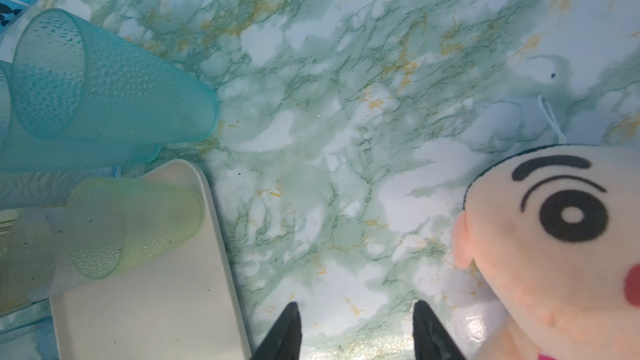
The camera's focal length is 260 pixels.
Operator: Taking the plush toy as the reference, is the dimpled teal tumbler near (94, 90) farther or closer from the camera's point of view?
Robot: Farther
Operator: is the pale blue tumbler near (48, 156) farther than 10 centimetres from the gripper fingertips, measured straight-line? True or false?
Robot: True
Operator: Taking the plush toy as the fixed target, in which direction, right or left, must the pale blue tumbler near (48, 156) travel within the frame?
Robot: Right
